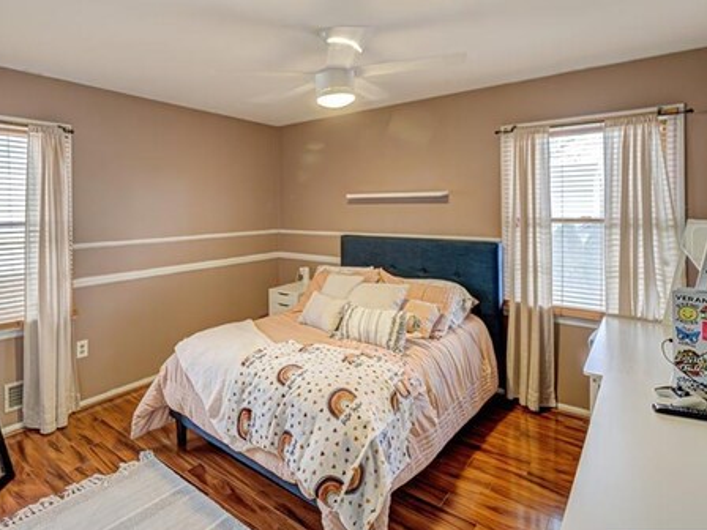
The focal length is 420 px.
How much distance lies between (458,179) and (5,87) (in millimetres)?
3413

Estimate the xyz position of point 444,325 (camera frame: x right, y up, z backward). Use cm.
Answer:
(59, -39, -302)

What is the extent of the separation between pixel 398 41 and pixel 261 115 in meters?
2.15

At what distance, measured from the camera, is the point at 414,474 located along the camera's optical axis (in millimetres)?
2313

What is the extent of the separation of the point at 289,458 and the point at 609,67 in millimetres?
3162

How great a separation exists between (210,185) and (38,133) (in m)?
1.57

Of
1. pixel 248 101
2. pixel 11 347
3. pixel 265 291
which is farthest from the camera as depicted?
pixel 265 291

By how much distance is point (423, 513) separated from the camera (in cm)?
231

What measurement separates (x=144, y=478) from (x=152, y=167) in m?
2.35

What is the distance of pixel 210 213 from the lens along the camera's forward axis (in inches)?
157

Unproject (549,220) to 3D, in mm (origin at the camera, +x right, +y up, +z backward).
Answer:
(1395, 349, -3246)

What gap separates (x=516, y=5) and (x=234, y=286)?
11.3ft

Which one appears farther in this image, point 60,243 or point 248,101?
point 248,101

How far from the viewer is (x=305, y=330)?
9.98 feet

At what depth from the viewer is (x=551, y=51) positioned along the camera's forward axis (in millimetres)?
2670

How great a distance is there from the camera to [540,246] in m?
3.27

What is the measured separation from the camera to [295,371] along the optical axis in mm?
2218

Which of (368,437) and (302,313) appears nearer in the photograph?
(368,437)

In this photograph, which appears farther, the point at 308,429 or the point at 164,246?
the point at 164,246

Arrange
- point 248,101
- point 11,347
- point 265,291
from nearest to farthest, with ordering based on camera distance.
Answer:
point 11,347, point 248,101, point 265,291

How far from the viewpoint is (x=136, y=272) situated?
3.39 m

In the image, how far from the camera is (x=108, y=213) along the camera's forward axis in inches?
123

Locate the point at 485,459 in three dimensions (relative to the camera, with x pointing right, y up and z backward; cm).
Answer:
(76, -115, -280)
